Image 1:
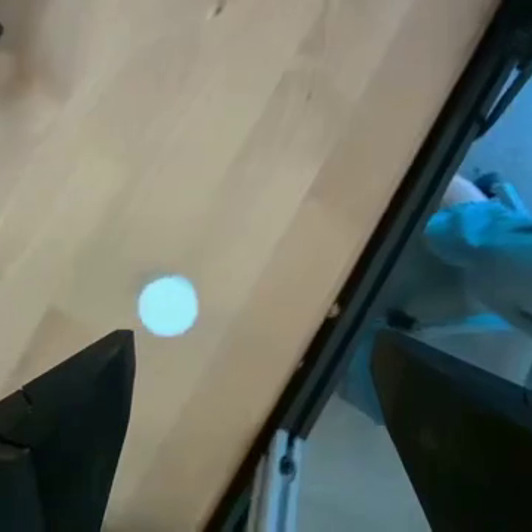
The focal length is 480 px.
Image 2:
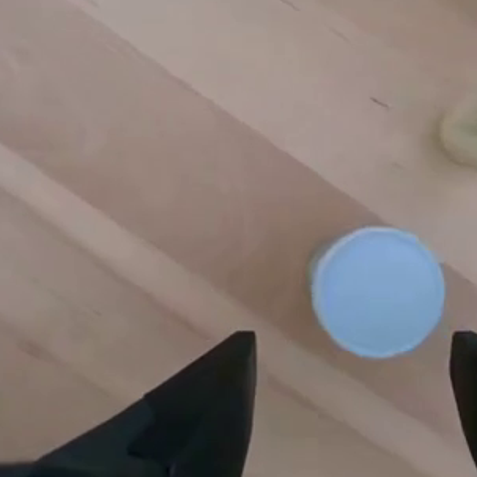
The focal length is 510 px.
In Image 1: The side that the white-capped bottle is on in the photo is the left.
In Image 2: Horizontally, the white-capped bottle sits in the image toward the right.
